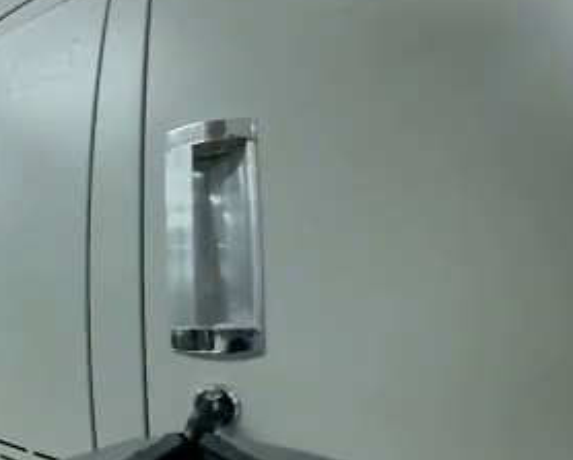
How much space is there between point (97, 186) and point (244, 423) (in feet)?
0.45

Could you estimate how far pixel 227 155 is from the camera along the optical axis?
0.14 meters

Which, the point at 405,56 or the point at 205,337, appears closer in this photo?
the point at 205,337

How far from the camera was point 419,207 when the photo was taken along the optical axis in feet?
0.44

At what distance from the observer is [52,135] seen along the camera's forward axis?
0.497ft

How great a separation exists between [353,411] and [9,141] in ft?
0.82

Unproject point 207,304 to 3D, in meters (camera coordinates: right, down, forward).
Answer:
(-0.033, 0.031, 0.127)

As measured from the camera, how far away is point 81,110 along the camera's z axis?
153mm

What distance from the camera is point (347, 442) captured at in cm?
11.3

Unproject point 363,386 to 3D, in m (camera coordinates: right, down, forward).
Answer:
(0.034, 0.061, 0.118)

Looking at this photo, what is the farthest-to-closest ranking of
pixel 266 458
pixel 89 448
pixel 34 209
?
1. pixel 34 209
2. pixel 89 448
3. pixel 266 458

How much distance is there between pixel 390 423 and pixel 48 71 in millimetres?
277

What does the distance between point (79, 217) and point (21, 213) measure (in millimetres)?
47

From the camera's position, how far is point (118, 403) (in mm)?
118

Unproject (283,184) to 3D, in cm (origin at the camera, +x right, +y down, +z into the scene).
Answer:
(-0.1, -1.9, 13.7)

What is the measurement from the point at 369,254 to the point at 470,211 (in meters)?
0.05

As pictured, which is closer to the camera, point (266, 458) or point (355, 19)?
point (266, 458)

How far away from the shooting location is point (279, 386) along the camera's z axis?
0.390 ft

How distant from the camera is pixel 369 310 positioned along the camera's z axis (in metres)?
0.12

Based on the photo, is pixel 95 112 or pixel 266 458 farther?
pixel 95 112

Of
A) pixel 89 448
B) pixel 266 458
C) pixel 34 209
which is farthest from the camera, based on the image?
pixel 34 209

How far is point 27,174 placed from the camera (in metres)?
0.15

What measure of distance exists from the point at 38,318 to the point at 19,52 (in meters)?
0.21
